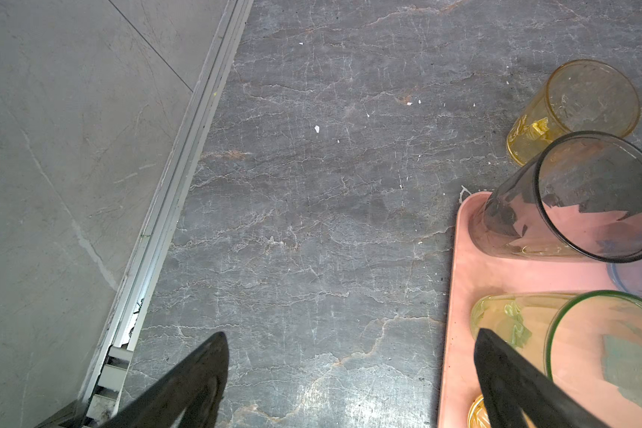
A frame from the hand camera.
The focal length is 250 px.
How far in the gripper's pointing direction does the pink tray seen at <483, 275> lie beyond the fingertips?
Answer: Roughly 158 millimetres ahead of the tips.
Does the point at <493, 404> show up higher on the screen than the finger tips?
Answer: No.
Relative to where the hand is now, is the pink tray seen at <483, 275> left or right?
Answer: That's right.
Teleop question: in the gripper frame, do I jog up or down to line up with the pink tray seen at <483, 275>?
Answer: Go down.
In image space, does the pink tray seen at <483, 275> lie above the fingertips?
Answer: Yes.
